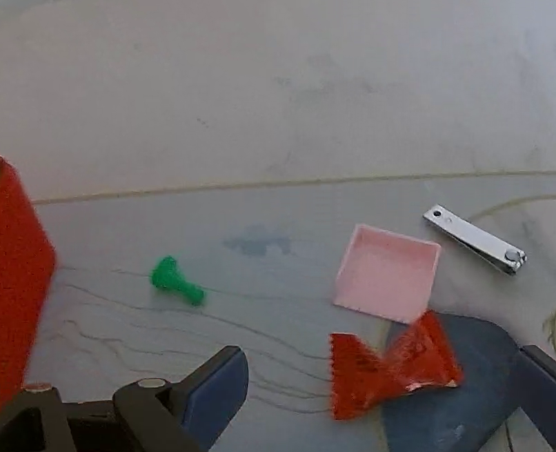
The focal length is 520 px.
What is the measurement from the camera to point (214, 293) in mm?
238

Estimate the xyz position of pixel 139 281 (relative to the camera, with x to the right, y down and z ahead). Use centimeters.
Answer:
(-6.8, 2.6, 24.4)

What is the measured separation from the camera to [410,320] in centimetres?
21.9

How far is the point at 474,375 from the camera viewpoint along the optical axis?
7.89 inches

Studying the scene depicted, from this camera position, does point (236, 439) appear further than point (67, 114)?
No

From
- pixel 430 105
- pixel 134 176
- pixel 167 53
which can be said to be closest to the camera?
pixel 134 176

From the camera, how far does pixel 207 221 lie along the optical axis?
268 mm

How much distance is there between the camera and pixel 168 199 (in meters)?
0.280

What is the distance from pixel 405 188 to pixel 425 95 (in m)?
0.094

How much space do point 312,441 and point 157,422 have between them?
0.381 ft

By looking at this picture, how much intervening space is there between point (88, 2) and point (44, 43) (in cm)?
8.2

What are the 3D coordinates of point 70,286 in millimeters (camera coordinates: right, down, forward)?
(-105, 29, 245)

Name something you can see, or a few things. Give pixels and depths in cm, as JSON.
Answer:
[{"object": "table", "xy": [388, 68], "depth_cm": 35.7}, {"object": "red wrapper", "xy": [391, 368], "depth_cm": 18.9}]

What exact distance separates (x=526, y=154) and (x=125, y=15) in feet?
1.204

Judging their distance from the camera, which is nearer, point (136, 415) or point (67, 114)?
point (136, 415)

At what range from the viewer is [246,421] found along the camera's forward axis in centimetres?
19.6

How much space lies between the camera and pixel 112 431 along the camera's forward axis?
0.091m

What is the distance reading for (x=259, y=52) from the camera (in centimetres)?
37.8
